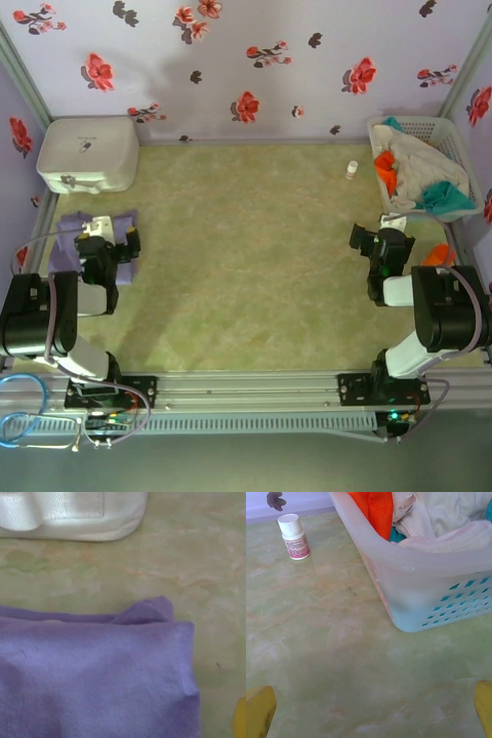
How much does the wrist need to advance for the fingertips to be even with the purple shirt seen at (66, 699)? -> Estimated 2.5 cm.
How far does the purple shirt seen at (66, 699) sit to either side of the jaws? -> 0.8 cm left to line up with the purple shirt seen at (66, 699).
